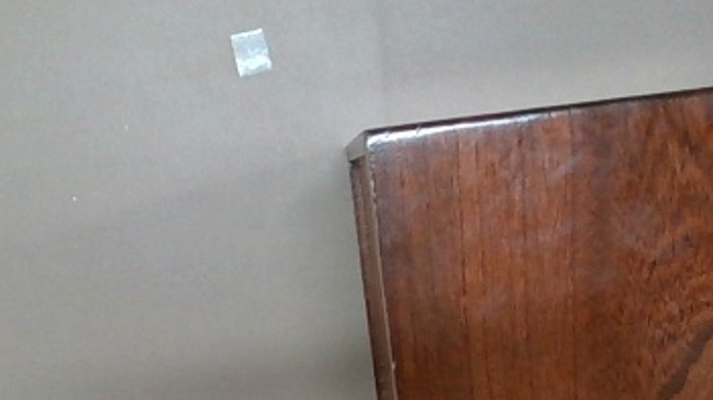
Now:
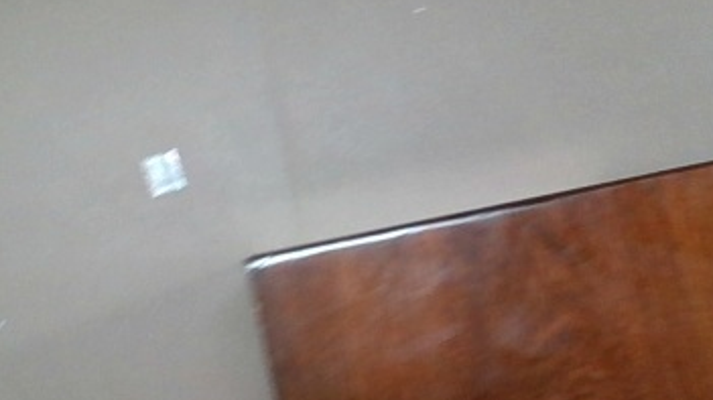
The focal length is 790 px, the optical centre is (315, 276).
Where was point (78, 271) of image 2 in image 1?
[156, 147]
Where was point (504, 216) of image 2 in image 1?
[642, 108]
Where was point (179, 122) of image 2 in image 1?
[268, 1]
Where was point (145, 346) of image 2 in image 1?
[219, 231]
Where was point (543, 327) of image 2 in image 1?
[669, 230]
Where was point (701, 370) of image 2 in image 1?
out of view
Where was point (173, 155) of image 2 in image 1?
[259, 35]
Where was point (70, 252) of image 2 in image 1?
[148, 128]
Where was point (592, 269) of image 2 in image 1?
out of view
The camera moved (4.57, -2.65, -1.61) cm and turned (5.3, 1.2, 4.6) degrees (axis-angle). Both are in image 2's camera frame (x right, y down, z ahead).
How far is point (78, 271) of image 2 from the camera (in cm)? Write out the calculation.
Match in image 1: (156, 147)
Lens distortion: small
Corrected for the turn = (156, 147) rotated by (-5.3, -1.2, -4.6) degrees = (134, 234)
Parallax in x = 134 - 78 = 56 px
Pixels from centre = 134 - 315 = -181 px
Depth = (focal length × move right - pixels from centre × move ahead) / parallax = (790 × 4.57 - (-181) × (-1.61)) / 56 = (3610.3 - 291.41) / 56 = 3318.89 / 56 = 59.3 cm
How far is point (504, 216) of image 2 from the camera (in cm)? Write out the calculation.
Match in image 1: (642, 108)
Lens distortion: small
Corrected for the turn = (642, 108) rotated by (-5.3, -1.2, -4.6) degrees = (606, 160)
Parallax in x = 606 - 504 = 102 px
Pixels from centre = 606 - 315 = 291 px
Depth = (focal length × move right - pixels from centre × move ahead) / parallax = (790 × 4.57 - 291 × (-1.61)) / 102 = (3610.3 - (-468.51)) / 102 = 4078.81 / 102 = 40.0 cm
